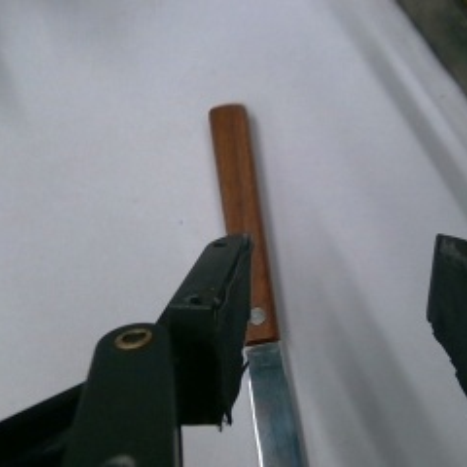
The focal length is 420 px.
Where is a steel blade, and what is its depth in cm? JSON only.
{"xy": [273, 417], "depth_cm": 14.5}
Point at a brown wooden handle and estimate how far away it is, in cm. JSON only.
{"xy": [240, 195], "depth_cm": 16.5}
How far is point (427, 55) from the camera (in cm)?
19.2
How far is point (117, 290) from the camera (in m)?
0.164
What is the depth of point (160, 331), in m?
0.068
